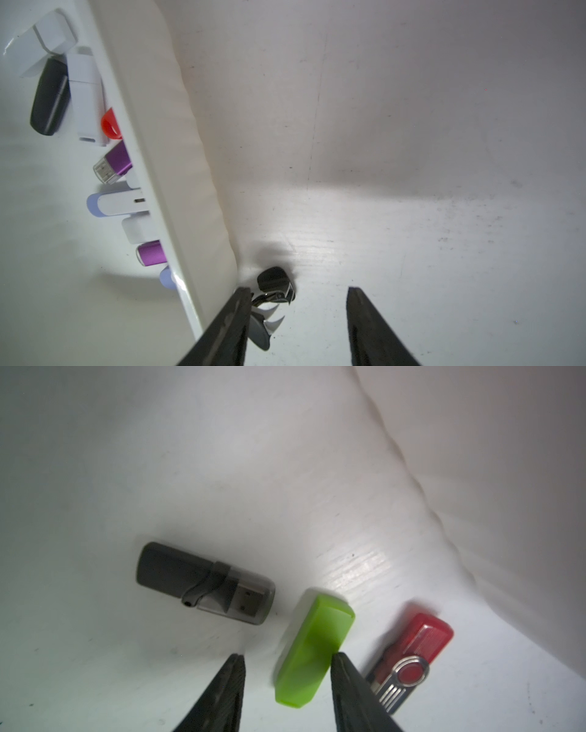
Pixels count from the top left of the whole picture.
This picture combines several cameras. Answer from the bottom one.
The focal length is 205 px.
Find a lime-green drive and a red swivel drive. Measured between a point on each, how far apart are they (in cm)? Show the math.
Lime-green drive: pixel (313, 651), depth ≈ 9.5 cm
Red swivel drive: pixel (418, 644), depth ≈ 9.6 cm
Offset across the image ≈ 4.9 cm
Depth offset = 9.6 - 9.5 = 0.1 cm
Total distance = √(offset across the image² + depth offset²) = √(4.9² + 0.1²) = 4.9 cm
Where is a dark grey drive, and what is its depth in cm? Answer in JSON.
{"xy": [203, 583], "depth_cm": 8.2}
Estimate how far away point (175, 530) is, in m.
0.083
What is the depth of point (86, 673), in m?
0.100
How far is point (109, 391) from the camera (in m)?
0.069
